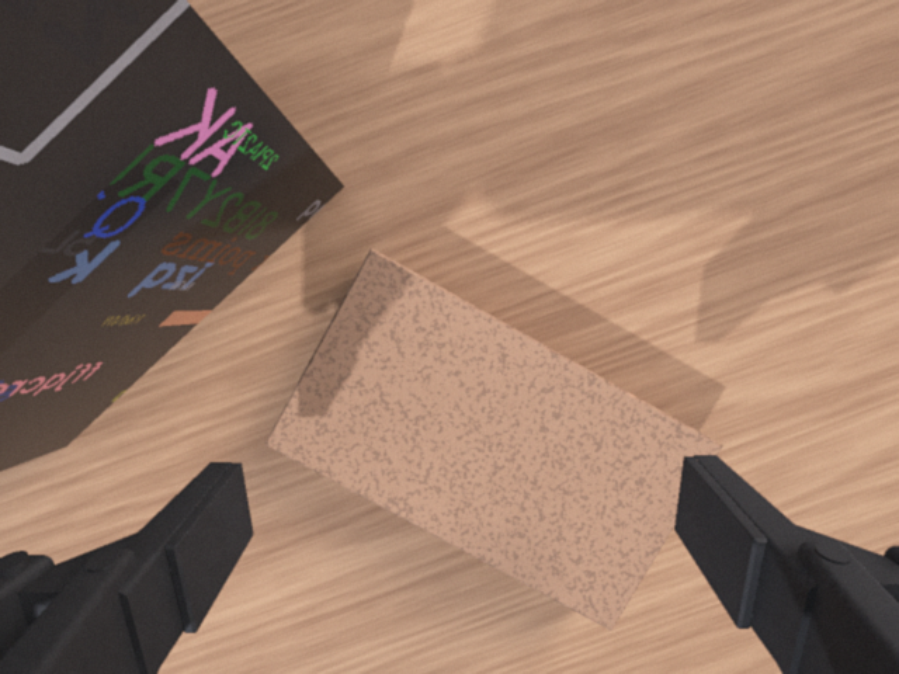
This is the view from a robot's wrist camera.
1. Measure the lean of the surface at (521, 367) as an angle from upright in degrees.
90
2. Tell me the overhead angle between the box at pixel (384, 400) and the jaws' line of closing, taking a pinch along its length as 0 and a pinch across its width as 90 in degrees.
30
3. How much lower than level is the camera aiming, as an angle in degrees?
86
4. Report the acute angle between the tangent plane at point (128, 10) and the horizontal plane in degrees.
90
